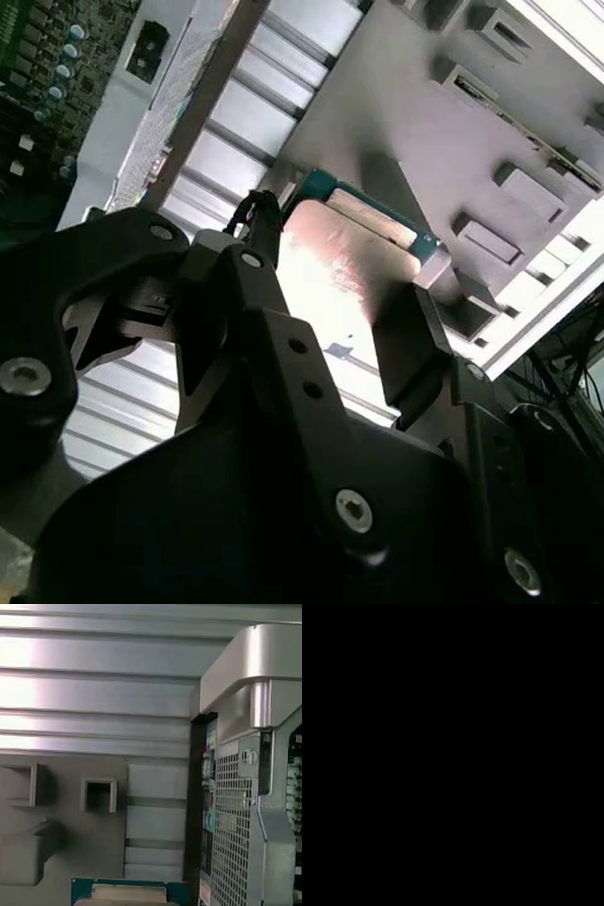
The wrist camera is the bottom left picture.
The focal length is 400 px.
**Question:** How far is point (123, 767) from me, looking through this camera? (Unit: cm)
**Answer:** Roughly 38.3 centimetres

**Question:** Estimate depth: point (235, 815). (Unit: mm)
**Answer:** Roughly 279 millimetres

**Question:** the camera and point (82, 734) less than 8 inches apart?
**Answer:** No

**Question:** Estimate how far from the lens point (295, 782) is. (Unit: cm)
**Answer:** Roughly 37.9 centimetres

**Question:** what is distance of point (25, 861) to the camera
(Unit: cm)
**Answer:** Roughly 23.1 centimetres

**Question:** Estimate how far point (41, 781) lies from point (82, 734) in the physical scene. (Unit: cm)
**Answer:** Roughly 6.4 centimetres

